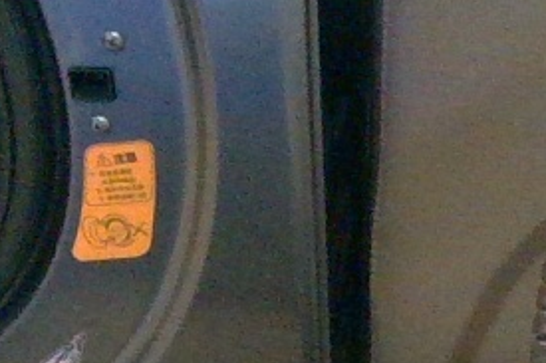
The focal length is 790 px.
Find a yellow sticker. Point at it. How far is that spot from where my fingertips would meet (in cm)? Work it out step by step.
Where the fingertips would meet: pixel (388, 361), depth ≈ 10.0 cm
Yellow sticker: pixel (120, 179), depth ≈ 33.9 cm
Forward = object depth - fingertip depth = 33.9 - 10.0 = 23.9 cm
Right of the fingertips ≈ -9.6 cm
Down from the fingertips ≈ -2.4 cm
Total distance = √(forward² + right² + down²) = √(23.9² + (-9.6)² + (-2.4)²) = 25.9 cm
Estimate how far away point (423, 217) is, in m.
0.367
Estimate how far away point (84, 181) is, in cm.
34.2
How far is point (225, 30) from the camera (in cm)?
29.8
